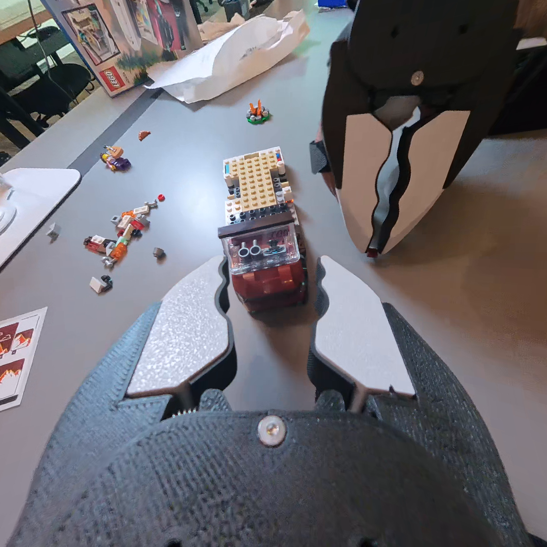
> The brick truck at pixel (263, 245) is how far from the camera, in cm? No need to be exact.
14 centimeters
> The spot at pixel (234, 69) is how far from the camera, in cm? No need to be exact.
37 centimeters
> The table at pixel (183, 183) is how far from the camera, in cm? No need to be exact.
28 centimeters
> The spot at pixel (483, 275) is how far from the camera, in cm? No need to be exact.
16 centimeters
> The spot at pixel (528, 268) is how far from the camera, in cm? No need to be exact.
16 centimeters
